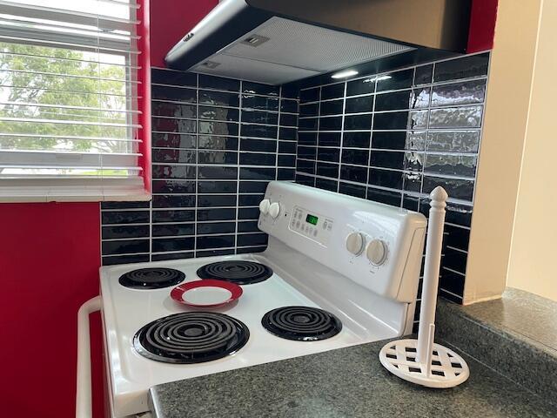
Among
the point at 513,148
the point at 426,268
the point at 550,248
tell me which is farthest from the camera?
the point at 550,248

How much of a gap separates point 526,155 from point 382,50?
48 cm

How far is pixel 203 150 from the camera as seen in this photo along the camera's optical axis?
1.32 m

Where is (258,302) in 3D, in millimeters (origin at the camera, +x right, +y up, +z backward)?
(-53, -241, -1049)

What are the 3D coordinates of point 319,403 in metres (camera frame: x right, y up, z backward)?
(0.06, -0.30, -0.63)

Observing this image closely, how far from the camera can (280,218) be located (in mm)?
1271

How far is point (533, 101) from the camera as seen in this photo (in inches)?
39.0

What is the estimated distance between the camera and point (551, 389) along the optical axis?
668 mm

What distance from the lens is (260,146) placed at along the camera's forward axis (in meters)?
1.40

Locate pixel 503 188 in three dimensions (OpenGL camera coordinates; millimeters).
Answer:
(475, 43, -860)

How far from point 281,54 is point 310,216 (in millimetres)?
430

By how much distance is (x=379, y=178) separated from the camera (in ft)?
3.54

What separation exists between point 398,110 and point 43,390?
1323 mm

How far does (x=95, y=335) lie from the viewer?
51.5 inches

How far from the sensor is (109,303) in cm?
100

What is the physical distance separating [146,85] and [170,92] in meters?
0.09

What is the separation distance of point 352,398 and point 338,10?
2.11ft

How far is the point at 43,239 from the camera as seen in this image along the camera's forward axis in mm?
1191

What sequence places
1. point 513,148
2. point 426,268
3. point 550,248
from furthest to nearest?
point 550,248
point 513,148
point 426,268

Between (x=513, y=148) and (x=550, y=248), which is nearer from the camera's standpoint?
(x=513, y=148)

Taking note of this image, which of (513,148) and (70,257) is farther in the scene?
(70,257)

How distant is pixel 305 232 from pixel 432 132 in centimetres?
42
